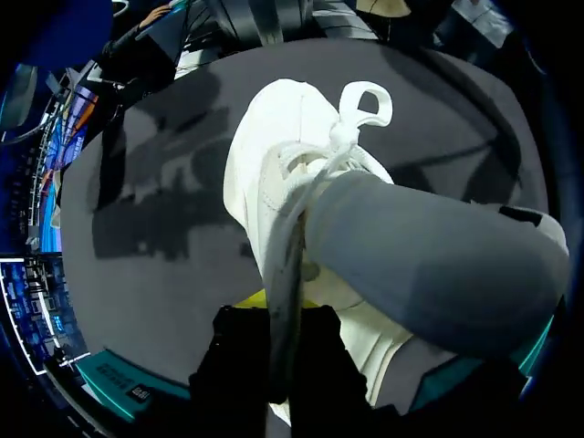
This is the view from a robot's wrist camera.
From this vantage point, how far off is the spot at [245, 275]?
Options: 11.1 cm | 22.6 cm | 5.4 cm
22.6 cm
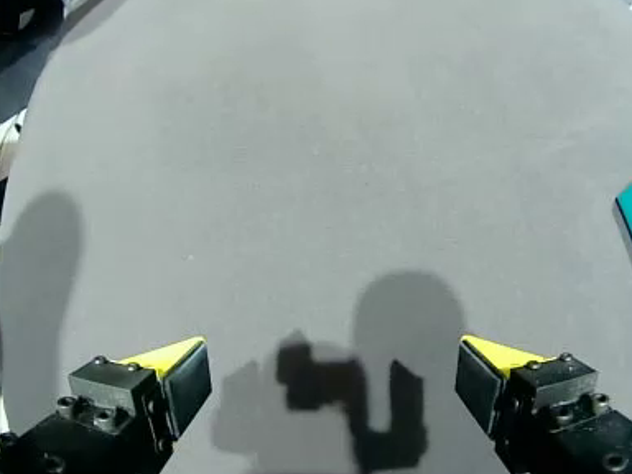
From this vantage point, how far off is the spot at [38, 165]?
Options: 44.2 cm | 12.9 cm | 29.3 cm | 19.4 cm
29.3 cm
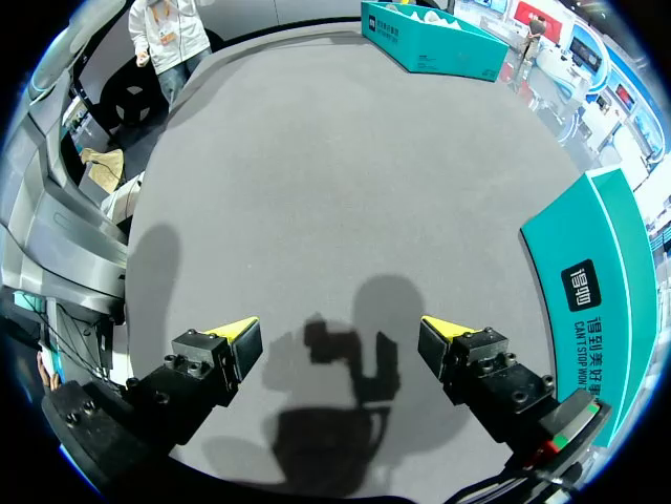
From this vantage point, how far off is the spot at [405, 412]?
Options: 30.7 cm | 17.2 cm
17.2 cm
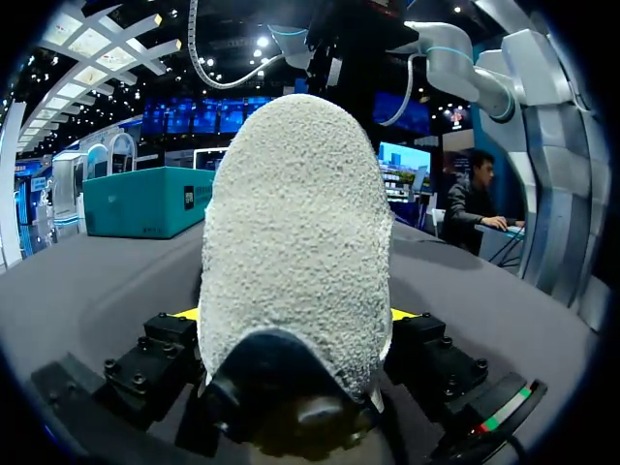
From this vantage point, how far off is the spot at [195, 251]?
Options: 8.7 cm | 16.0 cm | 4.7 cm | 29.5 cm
29.5 cm
